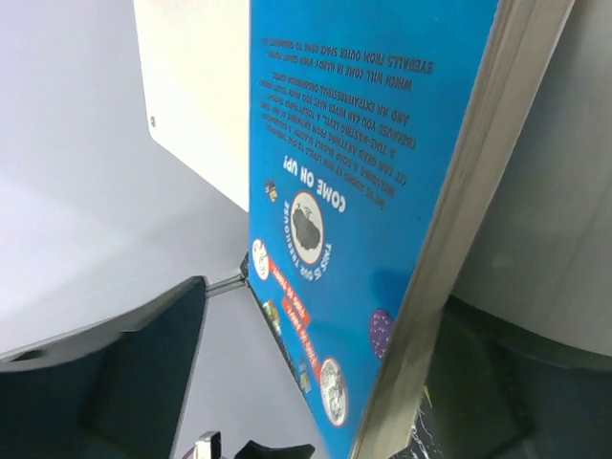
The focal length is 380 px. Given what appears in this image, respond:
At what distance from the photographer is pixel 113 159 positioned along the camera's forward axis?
556 millimetres

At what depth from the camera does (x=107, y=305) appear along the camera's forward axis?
3.086ft

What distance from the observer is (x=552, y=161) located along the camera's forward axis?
9.9cm

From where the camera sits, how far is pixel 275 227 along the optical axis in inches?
7.11

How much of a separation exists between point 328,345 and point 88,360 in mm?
88

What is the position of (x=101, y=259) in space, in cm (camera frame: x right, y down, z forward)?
(-42.5, 5.3, 76.1)

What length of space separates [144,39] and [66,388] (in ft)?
1.191

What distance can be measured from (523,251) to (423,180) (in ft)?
0.148

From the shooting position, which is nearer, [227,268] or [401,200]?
[401,200]

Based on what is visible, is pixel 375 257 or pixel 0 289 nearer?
pixel 375 257

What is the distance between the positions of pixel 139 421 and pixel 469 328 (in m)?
0.084

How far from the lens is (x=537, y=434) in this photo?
0.215 feet

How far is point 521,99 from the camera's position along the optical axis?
0.080 metres

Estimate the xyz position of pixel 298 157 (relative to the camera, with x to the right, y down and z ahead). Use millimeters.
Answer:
(-4, -30, 148)

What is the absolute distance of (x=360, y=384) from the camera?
0.121 meters

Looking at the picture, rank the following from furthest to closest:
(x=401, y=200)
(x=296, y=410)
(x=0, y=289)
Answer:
(x=296, y=410) > (x=0, y=289) > (x=401, y=200)

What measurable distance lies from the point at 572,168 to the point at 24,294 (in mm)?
891

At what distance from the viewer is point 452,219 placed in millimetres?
91

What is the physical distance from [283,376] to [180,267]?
46.1 centimetres

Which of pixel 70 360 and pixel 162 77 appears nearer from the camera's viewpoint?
pixel 70 360

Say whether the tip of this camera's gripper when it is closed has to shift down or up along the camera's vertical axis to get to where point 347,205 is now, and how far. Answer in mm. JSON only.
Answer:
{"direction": "up", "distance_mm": 29}

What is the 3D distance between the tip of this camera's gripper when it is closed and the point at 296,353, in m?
0.041

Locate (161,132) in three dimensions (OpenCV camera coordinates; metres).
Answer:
(-0.149, -0.101, 0.372)

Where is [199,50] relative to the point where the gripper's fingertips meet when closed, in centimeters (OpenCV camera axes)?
(-7.3, -14.4, 10.3)

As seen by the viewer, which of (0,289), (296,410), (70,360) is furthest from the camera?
(296,410)

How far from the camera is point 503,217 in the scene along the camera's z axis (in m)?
0.113

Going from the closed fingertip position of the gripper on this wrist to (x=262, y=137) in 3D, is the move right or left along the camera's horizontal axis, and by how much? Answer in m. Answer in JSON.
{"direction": "left", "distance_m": 0.021}
